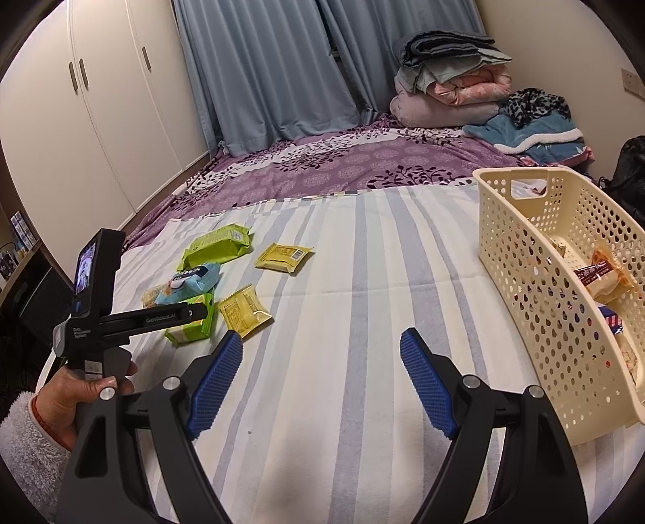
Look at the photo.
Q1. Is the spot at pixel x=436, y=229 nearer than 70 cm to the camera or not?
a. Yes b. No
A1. a

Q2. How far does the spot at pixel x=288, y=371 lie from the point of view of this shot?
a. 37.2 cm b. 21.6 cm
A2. b

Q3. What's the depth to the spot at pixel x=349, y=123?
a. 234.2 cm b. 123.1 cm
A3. b

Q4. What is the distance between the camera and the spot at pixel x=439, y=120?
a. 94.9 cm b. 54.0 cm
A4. a

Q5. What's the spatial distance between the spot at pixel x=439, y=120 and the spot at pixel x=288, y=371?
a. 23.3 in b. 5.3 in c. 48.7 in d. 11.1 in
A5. c

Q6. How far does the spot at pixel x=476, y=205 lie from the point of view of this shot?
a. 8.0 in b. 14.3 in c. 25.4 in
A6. b

